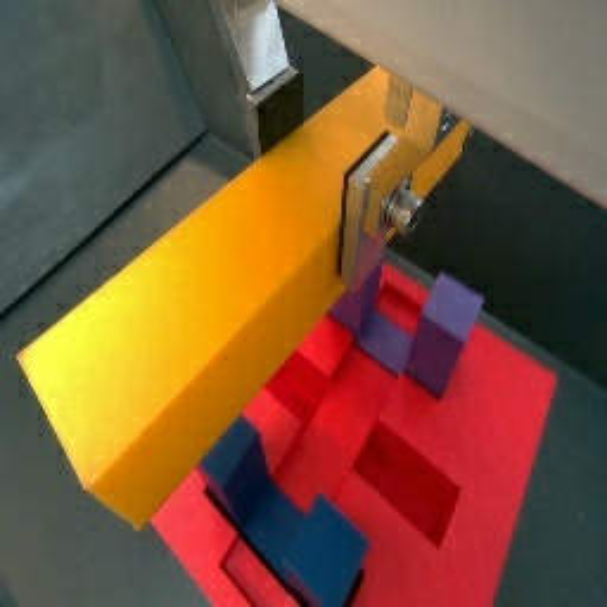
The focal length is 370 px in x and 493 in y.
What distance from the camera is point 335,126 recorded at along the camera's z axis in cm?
14.2

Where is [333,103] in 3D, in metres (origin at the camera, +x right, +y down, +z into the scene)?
(0.015, -0.061, 0.149)

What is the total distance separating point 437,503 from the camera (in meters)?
0.268

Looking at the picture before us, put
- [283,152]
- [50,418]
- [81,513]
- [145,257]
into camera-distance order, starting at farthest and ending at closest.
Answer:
[81,513] → [283,152] → [145,257] → [50,418]

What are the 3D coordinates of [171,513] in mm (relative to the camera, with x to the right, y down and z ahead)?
(-80, 100, 234)

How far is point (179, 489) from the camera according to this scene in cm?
24.1

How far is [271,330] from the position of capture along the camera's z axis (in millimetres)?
112

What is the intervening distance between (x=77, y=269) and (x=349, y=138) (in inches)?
14.82

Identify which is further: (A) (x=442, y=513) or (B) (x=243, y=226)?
(A) (x=442, y=513)

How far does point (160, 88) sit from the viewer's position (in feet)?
1.567

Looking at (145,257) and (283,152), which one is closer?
(145,257)

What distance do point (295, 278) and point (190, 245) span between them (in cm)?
3.2

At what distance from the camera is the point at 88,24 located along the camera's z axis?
437mm

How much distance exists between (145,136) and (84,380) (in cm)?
43.4

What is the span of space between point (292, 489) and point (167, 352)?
0.178 m

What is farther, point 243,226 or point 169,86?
point 169,86

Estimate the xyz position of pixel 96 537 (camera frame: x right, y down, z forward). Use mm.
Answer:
(-154, 134, 280)

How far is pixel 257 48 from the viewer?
12.1 centimetres

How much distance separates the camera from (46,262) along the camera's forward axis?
0.401 meters

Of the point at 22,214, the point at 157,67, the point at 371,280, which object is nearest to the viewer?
the point at 371,280

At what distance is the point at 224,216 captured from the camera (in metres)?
0.118

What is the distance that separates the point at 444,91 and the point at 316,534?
6.30 inches
